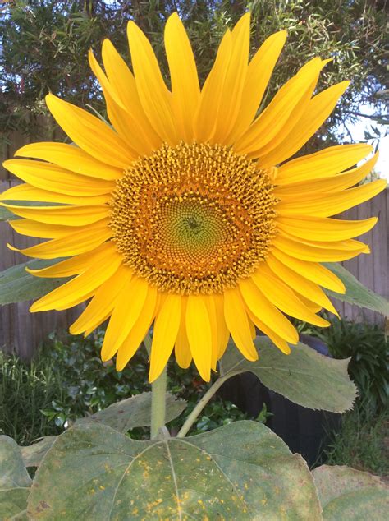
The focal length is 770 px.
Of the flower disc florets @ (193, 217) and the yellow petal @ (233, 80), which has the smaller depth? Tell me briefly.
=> The yellow petal is nearer.
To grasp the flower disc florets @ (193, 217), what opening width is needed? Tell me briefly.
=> I'd estimate 11.6 cm.
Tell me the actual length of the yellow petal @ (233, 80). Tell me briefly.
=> Roughly 9.1 cm at its longest.
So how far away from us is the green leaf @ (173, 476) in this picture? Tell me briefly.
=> Close to 49.8 cm.
